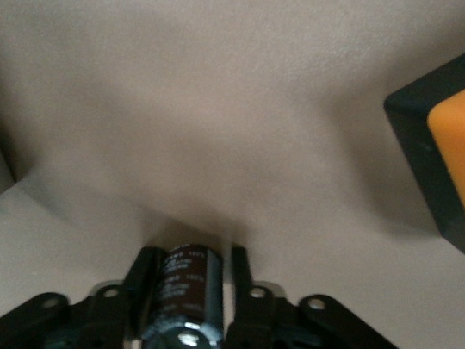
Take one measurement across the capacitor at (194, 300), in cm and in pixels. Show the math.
Actual span ≈ 2.6 cm
Edges: (152, 300), (222, 300)
Span in the image = 222 - 152 = 70 px
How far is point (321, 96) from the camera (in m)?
0.13
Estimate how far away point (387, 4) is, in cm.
12.2
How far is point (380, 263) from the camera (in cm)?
15.3
